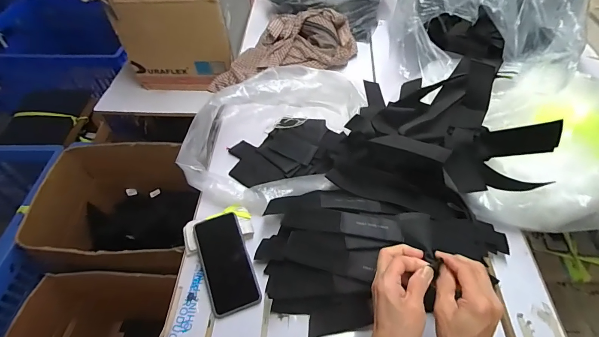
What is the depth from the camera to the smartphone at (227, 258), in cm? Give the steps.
Edge pixels: (211, 218), (240, 310)
Physical span parallel to the image plane ≈ 16.7 cm
Span in the image = √((240 − 211)² + (310 − 218)²) = 96 px
Focal length ≈ 340 px
Distance from the camera = focal length × physical span / span in the image = 340 × 16.7 / 96 = 59.1 cm
